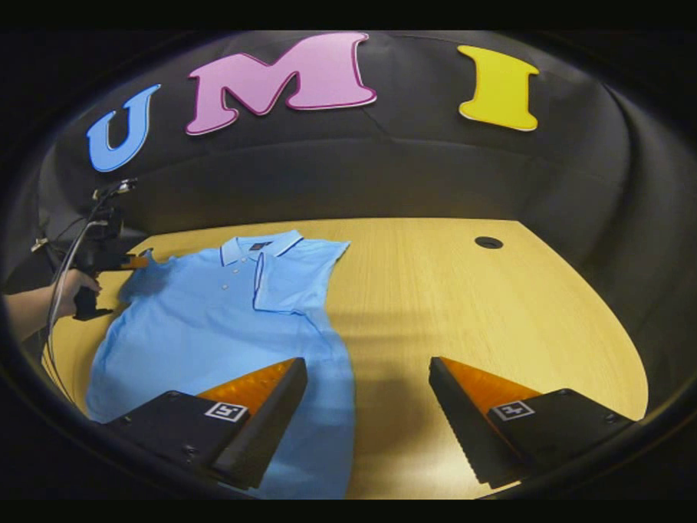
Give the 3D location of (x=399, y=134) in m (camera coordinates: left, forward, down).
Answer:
(-0.095, 0.384, -0.291)

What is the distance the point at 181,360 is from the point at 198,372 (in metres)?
0.041

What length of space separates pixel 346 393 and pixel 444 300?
180 mm

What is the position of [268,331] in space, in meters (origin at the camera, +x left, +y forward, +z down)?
(0.096, 0.252, 0.092)

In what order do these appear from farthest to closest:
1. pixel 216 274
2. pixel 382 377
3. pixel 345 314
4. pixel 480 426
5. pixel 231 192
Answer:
pixel 231 192
pixel 216 274
pixel 345 314
pixel 382 377
pixel 480 426

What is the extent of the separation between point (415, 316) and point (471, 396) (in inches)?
7.17

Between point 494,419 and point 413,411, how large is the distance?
128mm

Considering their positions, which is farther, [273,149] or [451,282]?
[273,149]

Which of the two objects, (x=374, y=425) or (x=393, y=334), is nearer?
(x=374, y=425)

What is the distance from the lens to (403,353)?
0.212 meters

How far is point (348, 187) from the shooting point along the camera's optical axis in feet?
1.628

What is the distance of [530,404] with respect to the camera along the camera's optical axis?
0.051 metres

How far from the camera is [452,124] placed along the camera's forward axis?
34.3 centimetres

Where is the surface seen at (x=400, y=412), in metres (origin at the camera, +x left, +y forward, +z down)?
(-0.042, 0.154, 0.146)

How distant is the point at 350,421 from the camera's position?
0.490ft

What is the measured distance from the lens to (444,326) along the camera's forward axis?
23.8 centimetres

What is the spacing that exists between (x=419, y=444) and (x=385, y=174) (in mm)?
515

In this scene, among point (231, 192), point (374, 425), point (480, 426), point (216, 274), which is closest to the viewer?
point (480, 426)

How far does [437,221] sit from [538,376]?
0.445m

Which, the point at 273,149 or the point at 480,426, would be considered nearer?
the point at 480,426

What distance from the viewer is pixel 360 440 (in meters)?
0.131

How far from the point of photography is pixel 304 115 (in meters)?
0.353

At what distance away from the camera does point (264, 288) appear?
0.324m
